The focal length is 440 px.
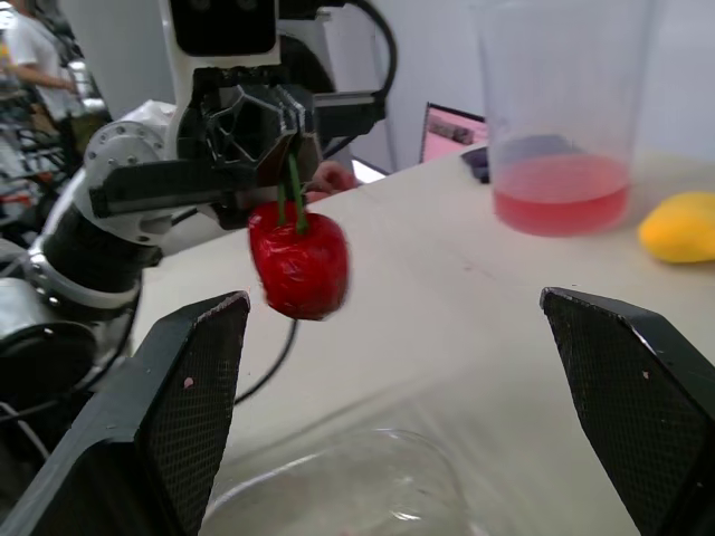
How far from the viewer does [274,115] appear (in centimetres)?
10.9

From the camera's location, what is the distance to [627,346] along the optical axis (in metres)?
0.072

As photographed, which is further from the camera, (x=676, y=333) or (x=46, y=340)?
(x=46, y=340)

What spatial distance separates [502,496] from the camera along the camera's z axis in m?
0.277

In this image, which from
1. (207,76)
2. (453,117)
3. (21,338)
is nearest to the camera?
(207,76)

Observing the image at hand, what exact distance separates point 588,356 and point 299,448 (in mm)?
303

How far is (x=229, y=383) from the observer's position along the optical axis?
8.5 cm

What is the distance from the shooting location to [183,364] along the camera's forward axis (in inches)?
2.62

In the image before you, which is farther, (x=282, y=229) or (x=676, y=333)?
(x=282, y=229)

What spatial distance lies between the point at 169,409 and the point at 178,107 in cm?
15.4

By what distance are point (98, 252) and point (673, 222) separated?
50.1 cm

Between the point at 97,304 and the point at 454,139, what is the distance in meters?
0.895

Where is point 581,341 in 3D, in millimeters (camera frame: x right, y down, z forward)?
(44, 15, 87)

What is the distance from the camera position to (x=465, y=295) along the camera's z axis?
0.460 meters

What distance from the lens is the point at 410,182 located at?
0.745 m

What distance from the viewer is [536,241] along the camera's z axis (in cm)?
52.3

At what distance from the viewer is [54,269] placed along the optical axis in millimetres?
270

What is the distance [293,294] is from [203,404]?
0.058 metres

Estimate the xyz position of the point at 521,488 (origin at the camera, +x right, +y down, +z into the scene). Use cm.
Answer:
(10.4, 14.2, 27.9)

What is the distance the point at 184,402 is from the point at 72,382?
294 mm

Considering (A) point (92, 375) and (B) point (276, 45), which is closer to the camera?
(B) point (276, 45)

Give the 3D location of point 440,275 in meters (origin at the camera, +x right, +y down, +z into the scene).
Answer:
(0.092, 0.009, 0.501)

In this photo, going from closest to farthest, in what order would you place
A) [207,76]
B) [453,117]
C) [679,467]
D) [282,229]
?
[679,467] → [282,229] → [207,76] → [453,117]
